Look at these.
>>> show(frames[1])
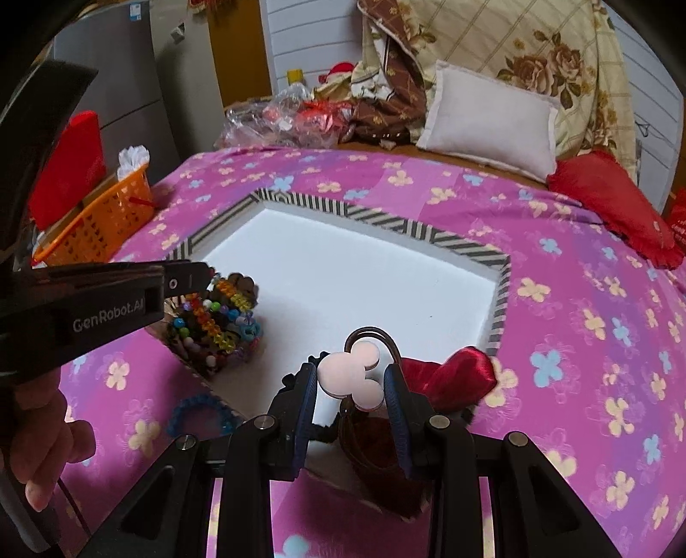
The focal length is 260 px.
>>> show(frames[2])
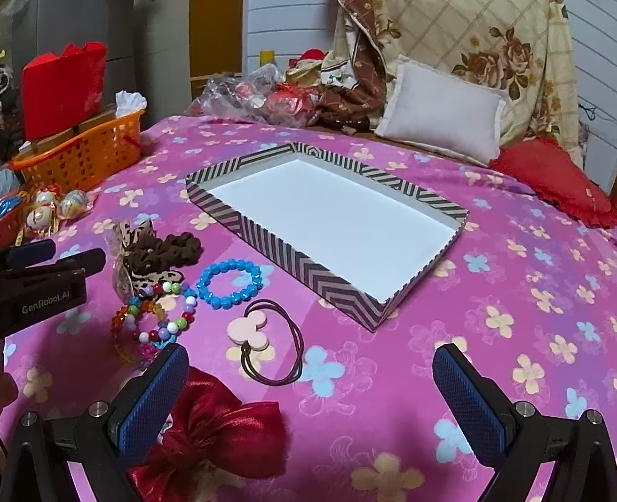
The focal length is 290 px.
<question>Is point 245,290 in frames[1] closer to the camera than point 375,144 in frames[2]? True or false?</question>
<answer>true</answer>
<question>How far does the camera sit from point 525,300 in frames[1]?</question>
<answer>22.3 cm</answer>
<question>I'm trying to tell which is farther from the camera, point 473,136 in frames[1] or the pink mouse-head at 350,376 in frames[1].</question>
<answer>point 473,136 in frames[1]</answer>
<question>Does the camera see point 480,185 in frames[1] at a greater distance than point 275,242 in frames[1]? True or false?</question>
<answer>true</answer>
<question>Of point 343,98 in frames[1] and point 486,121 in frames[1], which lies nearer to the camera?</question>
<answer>point 486,121 in frames[1]</answer>
